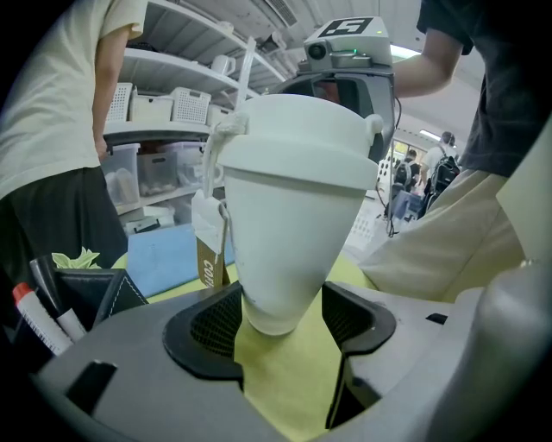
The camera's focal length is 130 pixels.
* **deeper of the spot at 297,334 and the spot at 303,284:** the spot at 297,334
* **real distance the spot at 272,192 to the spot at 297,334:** 173 mm
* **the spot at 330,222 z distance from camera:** 61 mm
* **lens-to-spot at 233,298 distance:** 90 mm
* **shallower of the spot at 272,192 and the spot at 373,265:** the spot at 272,192
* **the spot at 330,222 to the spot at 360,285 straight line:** 246 mm
